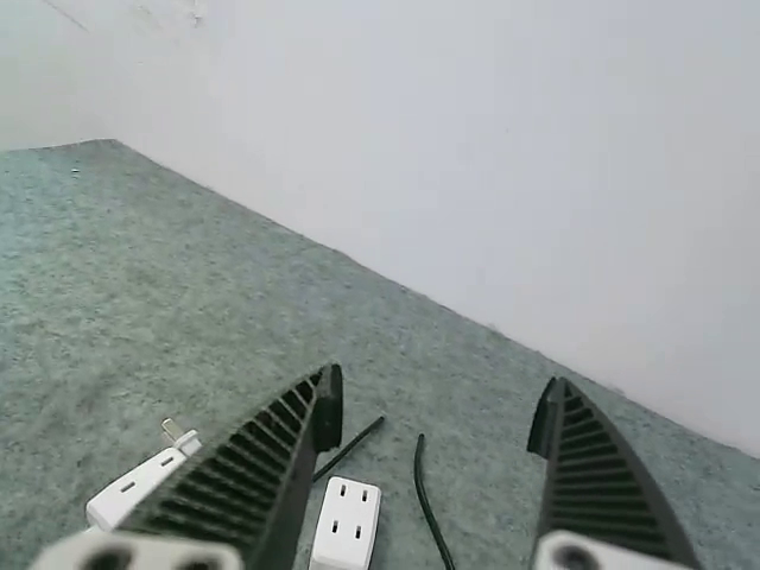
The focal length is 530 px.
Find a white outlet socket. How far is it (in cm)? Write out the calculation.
Pixel: (344, 524)
Edge pixels: (318, 522), (376, 532)
Span in the image = sqrt((376 - 318)^2 + (532 - 522)^2) = 59 px
True span: about 2.9 cm
Depth = focal length * true span / span in the image = 530 * 2.9 / 59 = 26.1 cm
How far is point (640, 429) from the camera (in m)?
0.442
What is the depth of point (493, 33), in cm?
44.8
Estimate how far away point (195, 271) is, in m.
0.488
